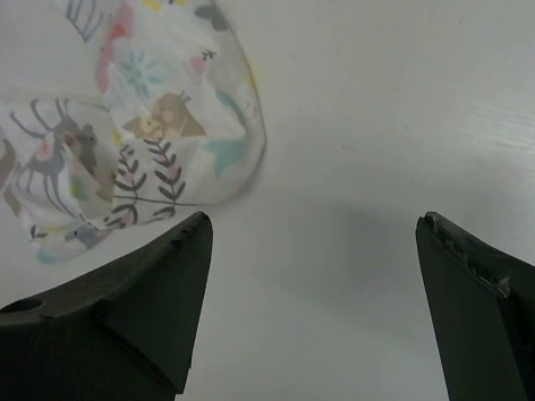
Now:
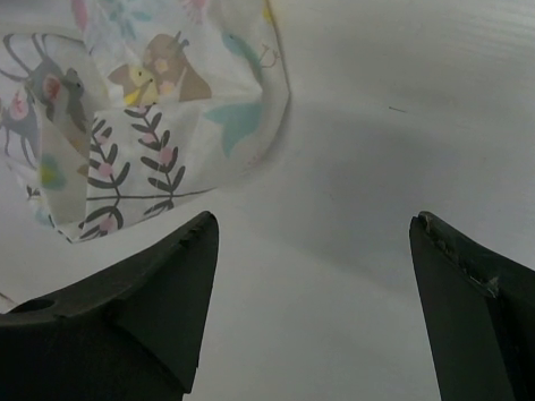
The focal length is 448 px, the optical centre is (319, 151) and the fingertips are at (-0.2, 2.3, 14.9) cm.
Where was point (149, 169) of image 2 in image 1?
[160, 180]
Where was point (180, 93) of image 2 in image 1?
[181, 134]
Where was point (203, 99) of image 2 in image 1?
[200, 135]
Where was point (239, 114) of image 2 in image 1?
[228, 148]
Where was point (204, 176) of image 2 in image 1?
[199, 191]
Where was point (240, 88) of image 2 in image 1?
[228, 131]
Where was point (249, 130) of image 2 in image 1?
[235, 161]
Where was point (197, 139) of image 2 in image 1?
[196, 163]
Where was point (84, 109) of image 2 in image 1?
[96, 156]
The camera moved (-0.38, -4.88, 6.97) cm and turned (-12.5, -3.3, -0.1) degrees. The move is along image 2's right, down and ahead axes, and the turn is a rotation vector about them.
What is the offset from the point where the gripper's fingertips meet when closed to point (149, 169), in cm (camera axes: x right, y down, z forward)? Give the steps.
In image 1: (160, 180)
Lens distortion: small
Corrected for the turn = (160, 180) rotated by (12.5, 3.3, 0.1) degrees = (187, 82)
Shift in y = 82 - 169 = -87 px
Pixels from centre = 82 - 151 = -69 px
Depth = (focal length · move down - pixels from centre · move ahead) / shift = (448 · (-4.88) - (-69) · 6.97) / (-87) = (-2186.24 - (-480.93)) / (-87) = -1705.31 / (-87) = 19.6 cm
Right of the camera = (x - centre x) · depth / focal length = (149 - 319) · 19.6 / 448 = -7.4 cm
Down from the camera = (y - centre y) · depth / focal length = (169 - 151) · 19.6 / 448 = 0.8 cm
Offset = (right, down, depth) - fingertips = (-7.4, 0.8, 19.6) - (-0.2, 2.3, 14.9) = (-7.2, -1.5, 4.7) cm
Is that point where the fingertips would close? no
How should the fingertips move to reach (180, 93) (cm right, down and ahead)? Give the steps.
In image 1: (181, 134)
Lens distortion: small
Corrected for the turn = (181, 134) rotated by (12.5, 3.3, 0.1) degrees = (205, 35)
Shift in y = 35 - 93 = -58 px
Pixels from centre = 35 - 151 = -116 px
Depth = (focal length · move down - pixels from centre · move ahead) / shift = (448 · (-4.88) - (-116) · 6.97) / (-58) = (-2186.24 - (-808.52)) / (-58) = -1377.72 / (-58) = 23.8 cm
Right of the camera = (x - centre x) · depth / focal length = (180 - 319) · 23.8 / 448 = -7.4 cm
Down from the camera = (y - centre y) · depth / focal length = (93 - 151) · 23.8 / 448 = -3.1 cm
Offset = (right, down, depth) - fingertips = (-7.4, -3.1, 23.8) - (-0.2, 2.3, 14.9) = (-7.2, -5.4, 8.9) cm
Is that point where the fingertips would close? no
